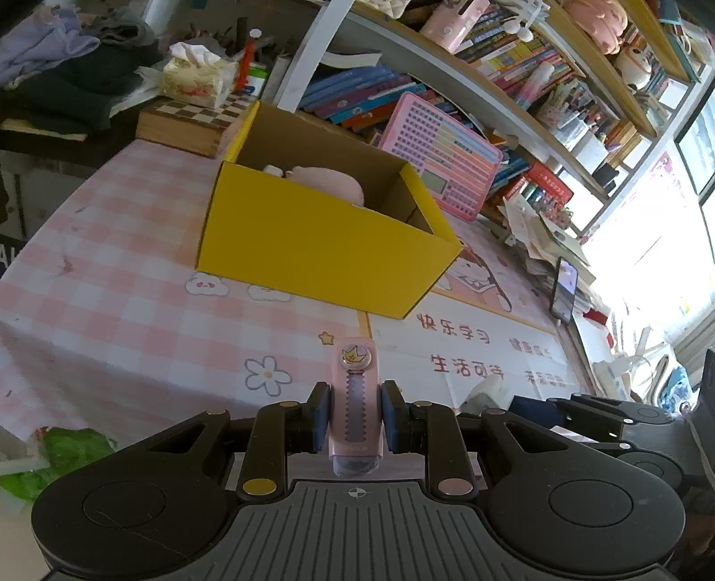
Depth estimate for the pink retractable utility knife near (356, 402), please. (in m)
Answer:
0.123 m
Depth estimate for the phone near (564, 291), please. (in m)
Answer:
0.695 m
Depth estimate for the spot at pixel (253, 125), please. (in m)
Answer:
0.379 m
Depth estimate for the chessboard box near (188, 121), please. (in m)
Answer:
0.390 m
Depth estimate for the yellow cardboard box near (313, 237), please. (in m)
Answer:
0.287 m
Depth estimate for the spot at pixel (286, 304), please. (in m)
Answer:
0.325 m
